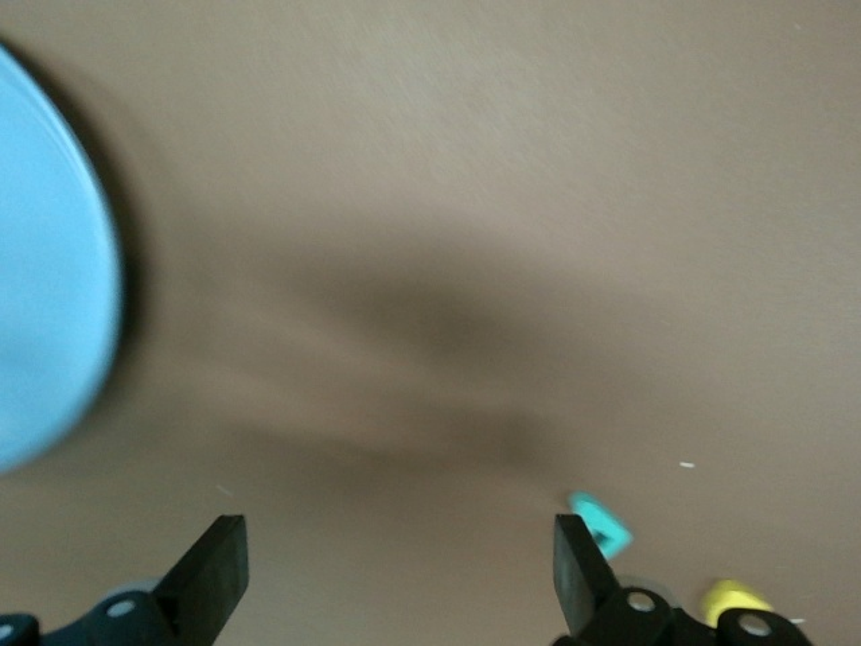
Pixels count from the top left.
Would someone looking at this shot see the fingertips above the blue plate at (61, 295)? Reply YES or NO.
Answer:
NO.
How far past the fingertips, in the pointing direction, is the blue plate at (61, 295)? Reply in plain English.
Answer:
The blue plate at (61, 295): 6.3 centimeters.
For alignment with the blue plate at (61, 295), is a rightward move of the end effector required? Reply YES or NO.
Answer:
NO
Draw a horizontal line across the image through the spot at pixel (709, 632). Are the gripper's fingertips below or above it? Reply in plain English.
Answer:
In the image, the gripper's fingertips are above the spot at pixel (709, 632).
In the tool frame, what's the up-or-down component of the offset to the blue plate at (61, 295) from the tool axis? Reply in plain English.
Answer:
Jog 7.1 centimeters up.
